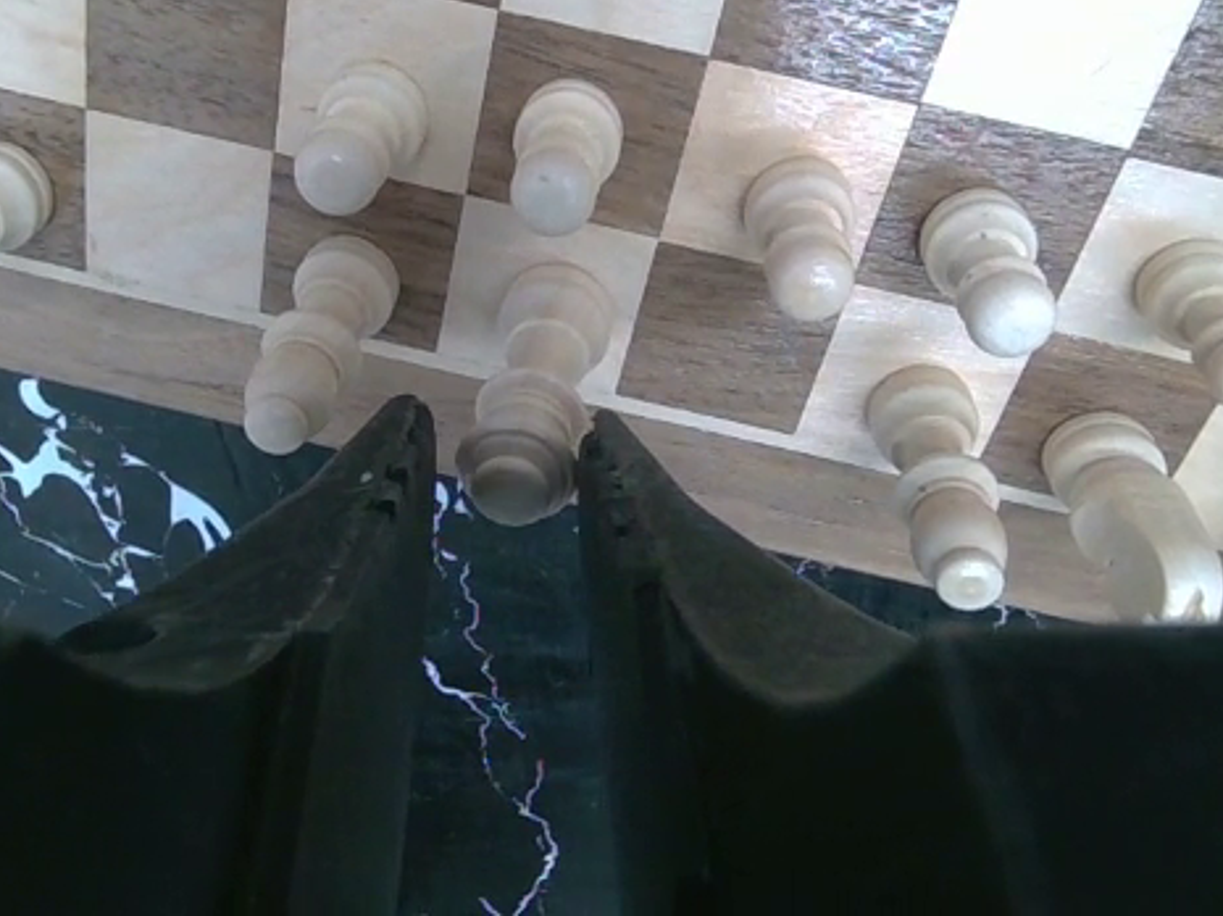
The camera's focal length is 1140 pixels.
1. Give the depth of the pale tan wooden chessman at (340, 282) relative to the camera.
about 18 centimetres
